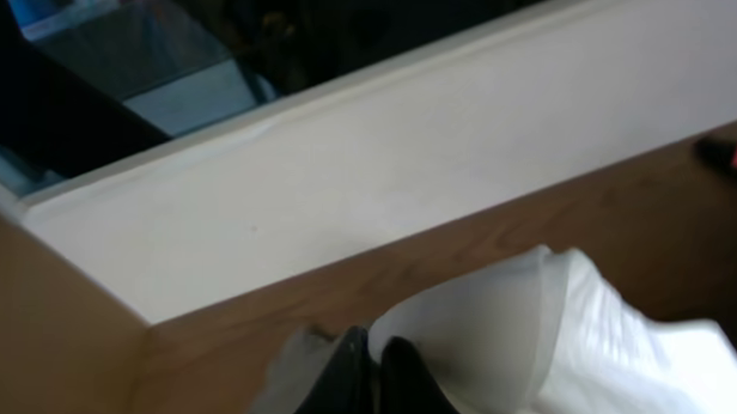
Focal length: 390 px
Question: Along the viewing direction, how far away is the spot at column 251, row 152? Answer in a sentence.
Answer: Along the camera's viewing axis, the spot at column 251, row 152 is 27.1 in out.

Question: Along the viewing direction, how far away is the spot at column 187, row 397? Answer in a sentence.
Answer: Along the camera's viewing axis, the spot at column 187, row 397 is 29.8 in out.

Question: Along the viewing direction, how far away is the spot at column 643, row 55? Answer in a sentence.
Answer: Along the camera's viewing axis, the spot at column 643, row 55 is 27.5 in out.

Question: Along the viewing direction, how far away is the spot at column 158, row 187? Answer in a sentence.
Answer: Along the camera's viewing axis, the spot at column 158, row 187 is 27.6 in out.

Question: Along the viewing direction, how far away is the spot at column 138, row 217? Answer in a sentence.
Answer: Along the camera's viewing axis, the spot at column 138, row 217 is 28.7 in out.

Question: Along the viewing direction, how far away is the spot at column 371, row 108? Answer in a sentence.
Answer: Along the camera's viewing axis, the spot at column 371, row 108 is 26.6 in out.

